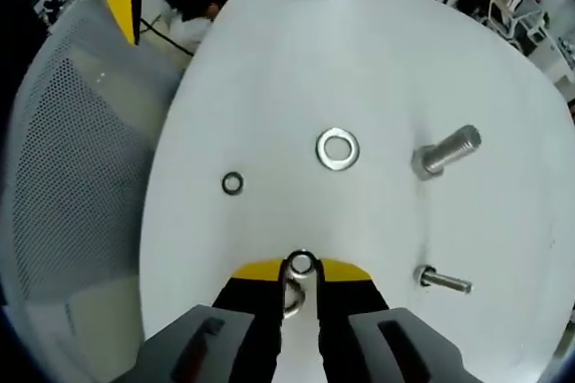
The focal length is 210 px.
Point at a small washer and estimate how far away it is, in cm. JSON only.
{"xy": [335, 133], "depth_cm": 16.8}
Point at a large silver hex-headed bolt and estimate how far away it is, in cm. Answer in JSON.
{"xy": [430, 161], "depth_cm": 14.0}
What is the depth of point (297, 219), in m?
0.152
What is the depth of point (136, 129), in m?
0.159
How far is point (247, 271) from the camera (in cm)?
8.6
